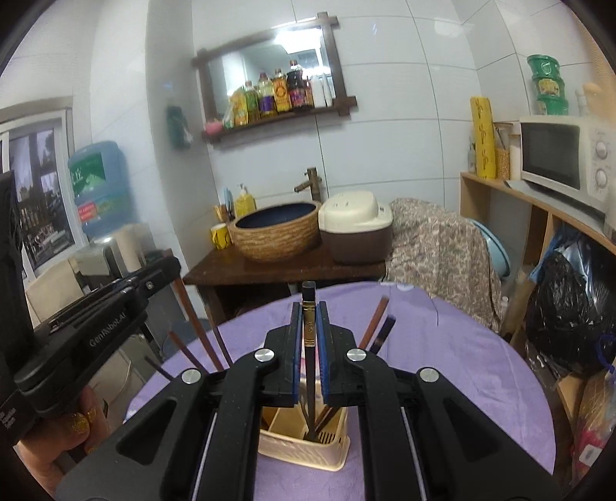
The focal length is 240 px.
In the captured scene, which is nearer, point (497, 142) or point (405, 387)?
point (405, 387)

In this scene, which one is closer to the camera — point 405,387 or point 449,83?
point 405,387

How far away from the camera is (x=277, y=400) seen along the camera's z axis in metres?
0.07

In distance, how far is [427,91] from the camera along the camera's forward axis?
838mm

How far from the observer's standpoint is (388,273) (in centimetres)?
73.1

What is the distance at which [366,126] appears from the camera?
3.187 feet

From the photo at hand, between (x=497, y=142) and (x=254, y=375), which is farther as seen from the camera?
(x=497, y=142)

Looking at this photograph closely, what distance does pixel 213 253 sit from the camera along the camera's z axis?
1.07 m

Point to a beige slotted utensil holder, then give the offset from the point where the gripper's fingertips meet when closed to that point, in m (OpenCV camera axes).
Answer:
(304, 451), offset (-0.005, 0.170, 0.046)

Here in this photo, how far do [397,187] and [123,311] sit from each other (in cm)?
116.2

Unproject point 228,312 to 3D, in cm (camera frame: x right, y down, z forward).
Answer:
(-35.6, 28.5, 99.1)

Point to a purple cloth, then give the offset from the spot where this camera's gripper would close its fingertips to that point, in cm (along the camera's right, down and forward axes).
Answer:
(474,358), offset (30.0, 16.3, 18.7)

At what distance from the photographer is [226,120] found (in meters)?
0.95

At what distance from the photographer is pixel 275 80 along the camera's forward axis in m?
0.86

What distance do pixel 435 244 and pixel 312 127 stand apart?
0.76m

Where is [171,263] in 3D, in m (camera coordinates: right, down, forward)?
(-0.098, 0.010, 0.149)

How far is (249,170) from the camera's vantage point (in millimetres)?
1136

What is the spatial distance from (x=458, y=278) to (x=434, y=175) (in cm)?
57.1

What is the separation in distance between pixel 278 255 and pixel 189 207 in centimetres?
50.6
